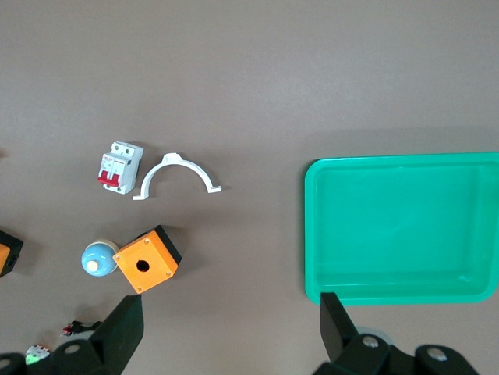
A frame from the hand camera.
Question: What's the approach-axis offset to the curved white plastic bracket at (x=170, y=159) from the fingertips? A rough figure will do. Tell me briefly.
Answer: That'd be 35 centimeters.

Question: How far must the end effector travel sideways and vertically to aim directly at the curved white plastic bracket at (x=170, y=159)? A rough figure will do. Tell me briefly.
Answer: 12 centimeters to the left and 7 centimeters up should do it.

